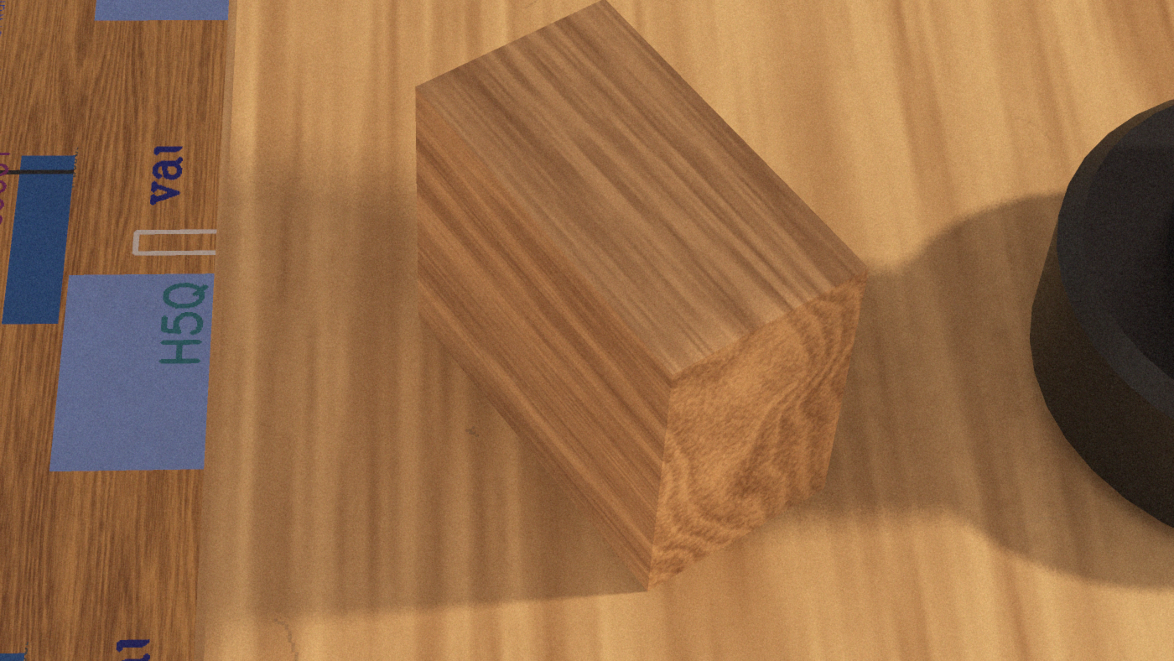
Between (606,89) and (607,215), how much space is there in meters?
0.029

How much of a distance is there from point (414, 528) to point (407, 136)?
3.75 inches

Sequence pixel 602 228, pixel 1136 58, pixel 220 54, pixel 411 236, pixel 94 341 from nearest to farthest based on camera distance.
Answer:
pixel 602 228, pixel 411 236, pixel 1136 58, pixel 94 341, pixel 220 54

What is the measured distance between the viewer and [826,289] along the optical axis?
0.409 metres

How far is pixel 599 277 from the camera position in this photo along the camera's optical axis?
40.9 centimetres

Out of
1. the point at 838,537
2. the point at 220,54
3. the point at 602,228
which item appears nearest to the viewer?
the point at 602,228

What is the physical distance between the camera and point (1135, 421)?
444 mm

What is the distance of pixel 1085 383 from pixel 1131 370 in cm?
1.4

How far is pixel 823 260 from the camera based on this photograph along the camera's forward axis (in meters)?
0.413

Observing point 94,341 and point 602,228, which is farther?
point 94,341

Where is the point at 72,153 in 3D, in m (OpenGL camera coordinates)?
(-0.268, 0.092, -1.319)

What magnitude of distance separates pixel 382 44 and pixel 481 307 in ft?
0.314

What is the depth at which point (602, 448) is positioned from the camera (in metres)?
0.435

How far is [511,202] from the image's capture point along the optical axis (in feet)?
1.381

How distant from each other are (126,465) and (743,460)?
2.636 feet

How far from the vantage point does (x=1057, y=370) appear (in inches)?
18.22

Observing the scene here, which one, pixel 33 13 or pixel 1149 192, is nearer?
pixel 1149 192

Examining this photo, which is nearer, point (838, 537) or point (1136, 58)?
point (838, 537)

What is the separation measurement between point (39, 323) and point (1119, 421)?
0.879m

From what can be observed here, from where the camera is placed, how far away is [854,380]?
47.8 cm

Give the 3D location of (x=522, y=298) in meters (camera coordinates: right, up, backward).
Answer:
(-0.011, 0.006, -0.435)

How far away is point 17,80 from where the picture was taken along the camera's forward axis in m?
1.350

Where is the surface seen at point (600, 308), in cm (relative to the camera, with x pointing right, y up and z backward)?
(0.2, 0.4, -40.9)
